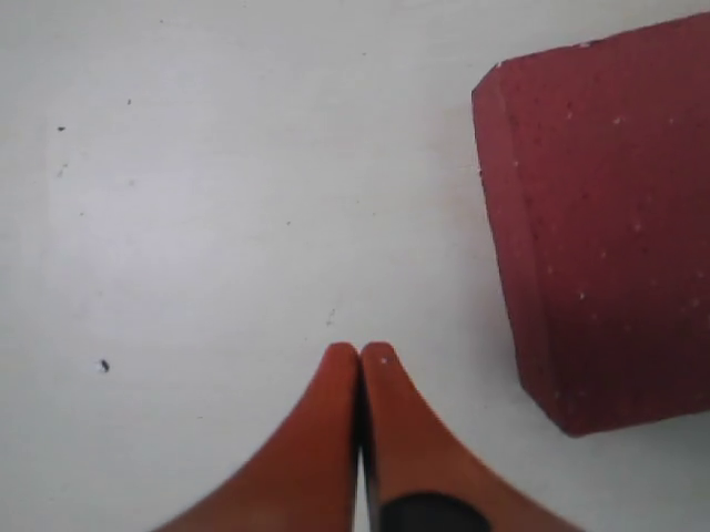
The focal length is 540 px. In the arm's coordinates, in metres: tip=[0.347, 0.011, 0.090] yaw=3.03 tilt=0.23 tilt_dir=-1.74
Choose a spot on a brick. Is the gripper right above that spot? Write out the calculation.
Brick: pixel (592, 130)
Where the gripper would land: (353, 285)
Offset right in the image ≈ 0.074 m
Offset up in the image ≈ 0.060 m
Image right, in the arm's axes = (cos(yaw), sin(yaw)) = (cos(3.03), sin(3.03)) = (-0.994, 0.111)
Image up, in the arm's axes = (-sin(yaw), cos(yaw)) = (-0.111, -0.994)
Move = offset right · image right + offset up · image up = 0.074 · (-0.994, 0.111) + 0.060 · (-0.111, -0.994) = (-0.080, -0.051) m
Target = tip + move = (0.347, 0.011) + (-0.080, -0.051) = (0.267, -0.040) m
Distance to move = √((-0.080)² + (-0.051)²) = 0.095 m
Lined up (within 0.02 m)? 0.095 ≥ 0.02, so no
